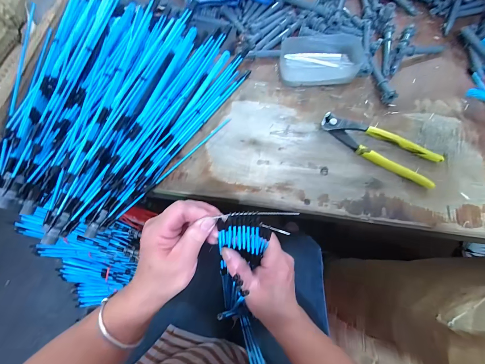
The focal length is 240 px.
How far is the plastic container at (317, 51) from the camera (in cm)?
37.5
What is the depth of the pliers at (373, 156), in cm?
33.9
